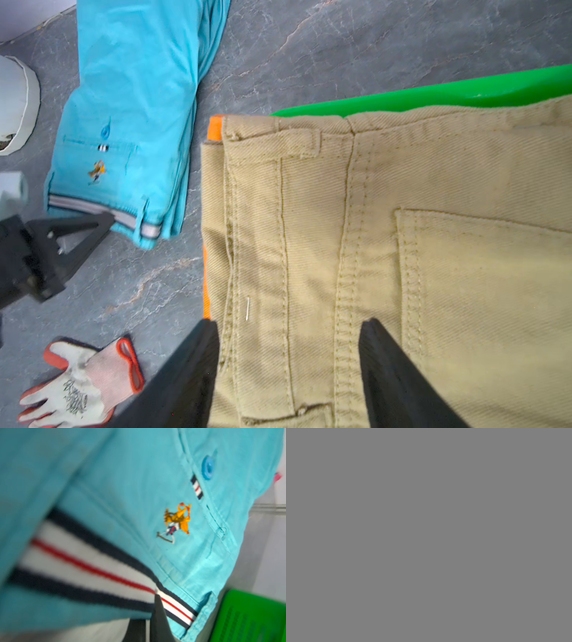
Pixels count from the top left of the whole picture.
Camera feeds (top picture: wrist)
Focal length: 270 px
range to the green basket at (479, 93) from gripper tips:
7 in.
